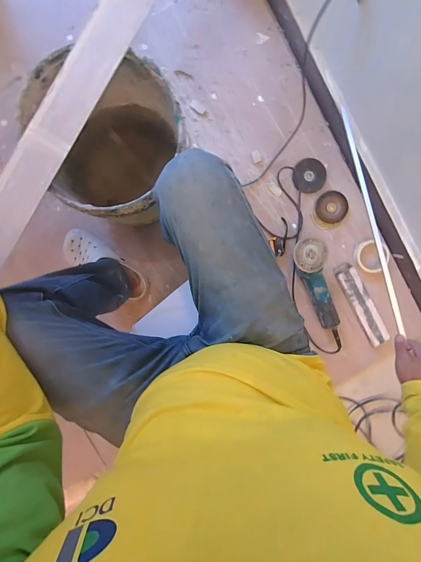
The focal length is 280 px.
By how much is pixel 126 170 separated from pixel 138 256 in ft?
0.86

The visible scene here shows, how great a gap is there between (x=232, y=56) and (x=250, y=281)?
810 mm

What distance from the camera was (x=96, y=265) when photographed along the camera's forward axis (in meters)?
0.69

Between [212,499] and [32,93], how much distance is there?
705 mm

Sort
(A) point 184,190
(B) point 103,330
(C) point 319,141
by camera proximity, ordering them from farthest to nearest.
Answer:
(C) point 319,141 > (B) point 103,330 > (A) point 184,190

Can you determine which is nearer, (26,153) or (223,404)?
(223,404)

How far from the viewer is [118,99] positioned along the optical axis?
701 millimetres

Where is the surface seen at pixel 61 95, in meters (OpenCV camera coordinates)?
(-0.267, -0.331, 0.520)

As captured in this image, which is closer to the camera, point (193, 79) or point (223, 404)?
point (223, 404)

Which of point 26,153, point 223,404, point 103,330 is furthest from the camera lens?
point 26,153

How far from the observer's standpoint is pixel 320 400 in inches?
13.81

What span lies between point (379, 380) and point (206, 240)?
802mm

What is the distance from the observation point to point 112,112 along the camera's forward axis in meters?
0.74

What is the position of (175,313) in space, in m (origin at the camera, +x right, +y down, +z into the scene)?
(-0.073, 0.068, 0.597)

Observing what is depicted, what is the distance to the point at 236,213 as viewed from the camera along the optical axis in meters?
0.40

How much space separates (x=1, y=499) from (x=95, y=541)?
0.415 feet

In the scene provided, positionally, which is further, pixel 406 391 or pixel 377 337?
pixel 377 337

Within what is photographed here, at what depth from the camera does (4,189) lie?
517 millimetres

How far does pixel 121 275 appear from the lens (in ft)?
2.37

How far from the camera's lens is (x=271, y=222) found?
871mm

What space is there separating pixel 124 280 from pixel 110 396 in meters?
0.34

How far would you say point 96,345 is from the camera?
441 mm

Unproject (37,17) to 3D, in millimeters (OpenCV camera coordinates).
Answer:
(-477, -722, 806)
